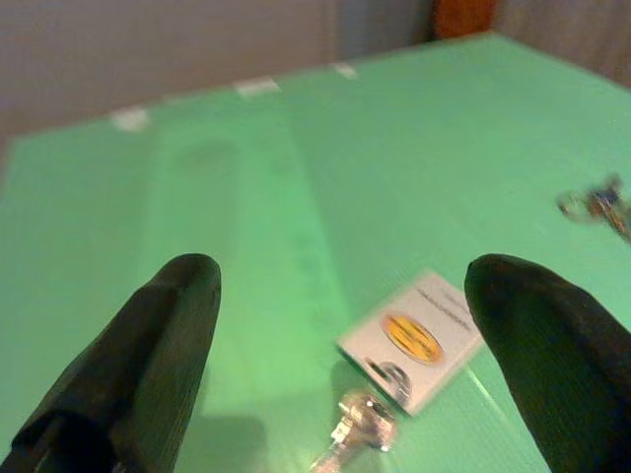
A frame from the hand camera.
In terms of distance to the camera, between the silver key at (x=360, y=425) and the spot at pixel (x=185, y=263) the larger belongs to the silver key at (x=360, y=425).
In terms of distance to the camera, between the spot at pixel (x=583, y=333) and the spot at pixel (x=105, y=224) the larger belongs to the spot at pixel (x=105, y=224).
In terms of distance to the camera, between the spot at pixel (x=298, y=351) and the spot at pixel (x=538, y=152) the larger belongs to the spot at pixel (x=538, y=152).
